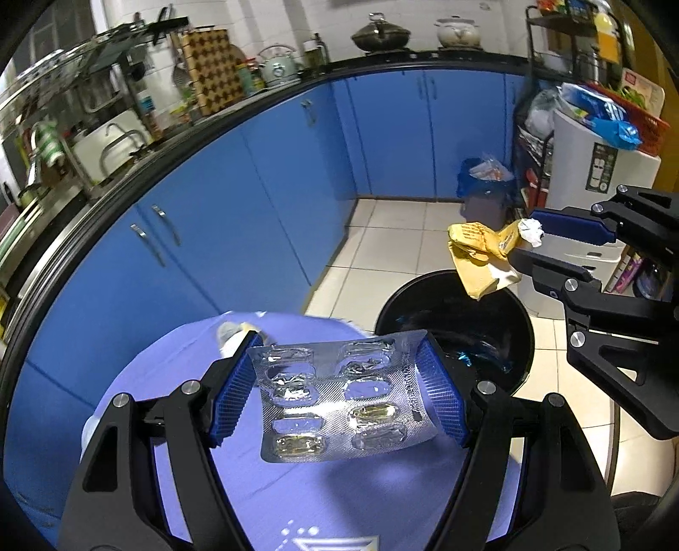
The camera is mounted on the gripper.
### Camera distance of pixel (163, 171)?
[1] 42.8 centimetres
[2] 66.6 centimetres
[1] 42.8 centimetres

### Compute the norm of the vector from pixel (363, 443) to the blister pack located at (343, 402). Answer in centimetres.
2.1 centimetres

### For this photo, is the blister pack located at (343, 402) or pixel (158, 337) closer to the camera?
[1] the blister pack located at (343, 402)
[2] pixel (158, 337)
[1] the blister pack located at (343, 402)

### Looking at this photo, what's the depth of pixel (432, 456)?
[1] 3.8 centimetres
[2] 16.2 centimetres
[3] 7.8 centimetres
[2] 16.2 centimetres

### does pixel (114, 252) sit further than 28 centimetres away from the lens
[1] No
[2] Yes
[2] Yes

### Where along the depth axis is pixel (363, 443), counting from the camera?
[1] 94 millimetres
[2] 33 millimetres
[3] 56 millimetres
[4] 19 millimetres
[1] 94 millimetres

